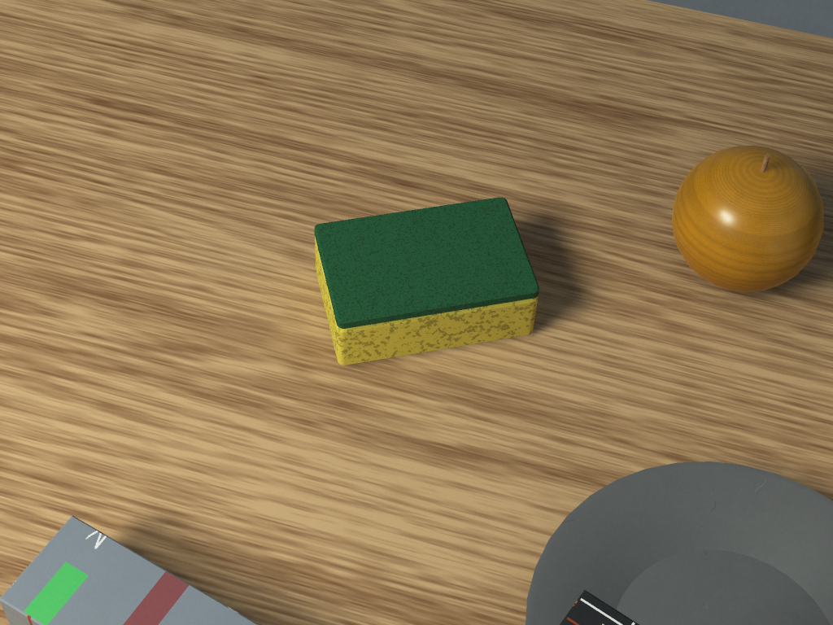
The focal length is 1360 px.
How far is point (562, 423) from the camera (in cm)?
64.7
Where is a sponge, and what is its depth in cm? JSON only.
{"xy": [425, 280], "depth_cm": 65.4}
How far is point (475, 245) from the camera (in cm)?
66.9
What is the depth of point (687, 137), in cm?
77.4
